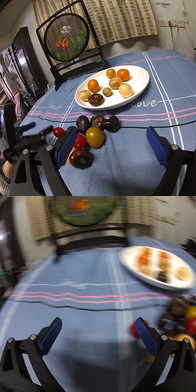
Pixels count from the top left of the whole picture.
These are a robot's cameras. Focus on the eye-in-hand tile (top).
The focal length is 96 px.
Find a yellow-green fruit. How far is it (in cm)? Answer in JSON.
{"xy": [95, 137], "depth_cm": 16.7}
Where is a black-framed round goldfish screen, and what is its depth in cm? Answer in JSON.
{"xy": [67, 36], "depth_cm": 38.7}
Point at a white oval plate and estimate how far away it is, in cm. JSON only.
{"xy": [138, 78], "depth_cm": 31.2}
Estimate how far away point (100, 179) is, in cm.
12.2
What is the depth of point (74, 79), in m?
0.552
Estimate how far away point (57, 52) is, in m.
0.448
